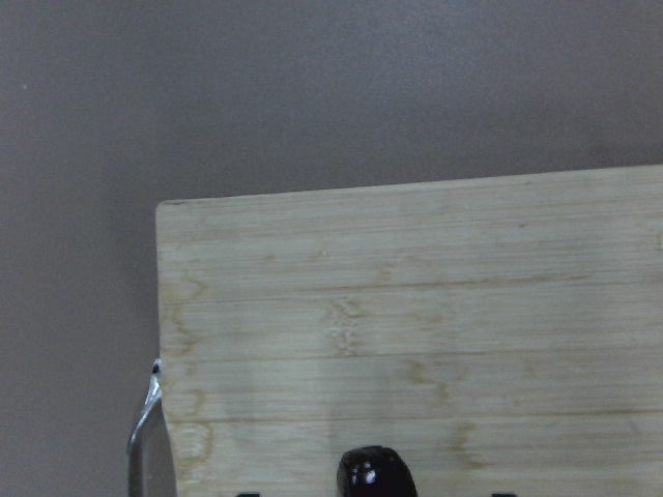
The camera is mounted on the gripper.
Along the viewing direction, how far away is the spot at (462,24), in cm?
19.8 cm
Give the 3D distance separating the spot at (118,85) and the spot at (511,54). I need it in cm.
16.9 cm
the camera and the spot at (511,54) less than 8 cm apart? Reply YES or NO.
NO
